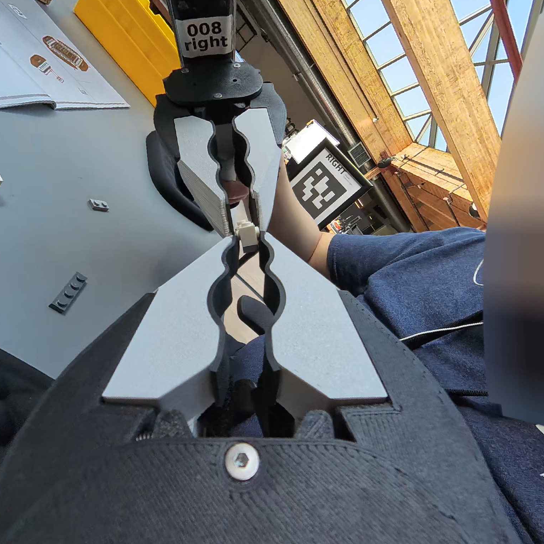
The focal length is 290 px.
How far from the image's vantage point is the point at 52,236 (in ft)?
0.598

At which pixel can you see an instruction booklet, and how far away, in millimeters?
(2, 51), 225 millimeters

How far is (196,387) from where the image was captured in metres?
0.068

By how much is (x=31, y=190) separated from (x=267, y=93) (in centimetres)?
18.5

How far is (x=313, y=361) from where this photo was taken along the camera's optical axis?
0.243 ft

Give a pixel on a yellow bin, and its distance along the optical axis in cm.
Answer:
(124, 25), 47.2 cm

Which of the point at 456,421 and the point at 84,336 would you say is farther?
the point at 84,336

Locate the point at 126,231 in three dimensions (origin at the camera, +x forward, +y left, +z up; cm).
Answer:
(25.3, 13.6, 3.8)

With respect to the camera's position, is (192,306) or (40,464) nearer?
(40,464)

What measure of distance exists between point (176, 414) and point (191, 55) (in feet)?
0.822

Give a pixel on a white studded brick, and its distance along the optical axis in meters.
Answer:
(248, 233), 0.139 meters

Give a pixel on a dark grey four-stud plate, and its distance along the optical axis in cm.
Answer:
(68, 292), 16.5 cm

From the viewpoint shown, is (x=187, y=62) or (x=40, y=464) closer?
(x=40, y=464)

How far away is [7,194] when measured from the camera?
0.562ft

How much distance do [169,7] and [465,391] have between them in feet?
1.085

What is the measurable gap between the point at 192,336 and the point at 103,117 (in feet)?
1.274

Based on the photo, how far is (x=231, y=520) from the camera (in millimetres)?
45

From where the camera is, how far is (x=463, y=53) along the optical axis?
12.744 feet

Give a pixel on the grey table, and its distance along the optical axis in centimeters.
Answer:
(58, 216), 19.5 centimeters

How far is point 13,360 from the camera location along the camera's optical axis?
114 mm

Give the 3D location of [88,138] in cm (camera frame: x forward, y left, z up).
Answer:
(28.4, 19.7, 14.2)

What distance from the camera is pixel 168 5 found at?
0.569 feet

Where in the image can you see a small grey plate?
(98, 204)
